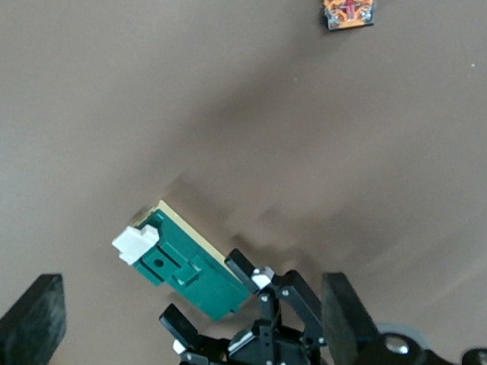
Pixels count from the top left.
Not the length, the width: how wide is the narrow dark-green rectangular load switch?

The real width of the narrow dark-green rectangular load switch is roughly 5.0 cm.

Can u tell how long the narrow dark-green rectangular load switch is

The true length of the narrow dark-green rectangular load switch, not its pixel size, is 12.6 cm.

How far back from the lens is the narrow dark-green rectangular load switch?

The camera sees the narrow dark-green rectangular load switch at a depth of 37.3 cm.

